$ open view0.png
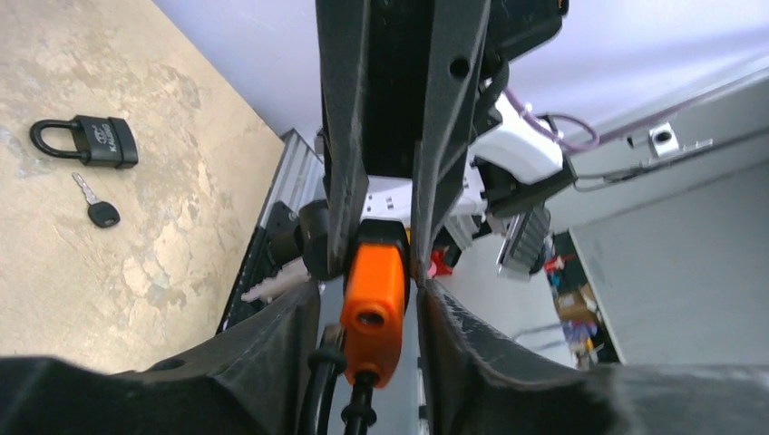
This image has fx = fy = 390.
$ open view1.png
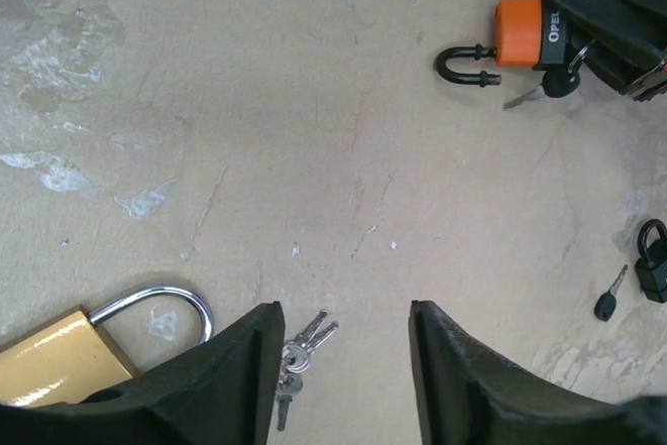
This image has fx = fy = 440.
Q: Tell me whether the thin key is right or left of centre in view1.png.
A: Right.
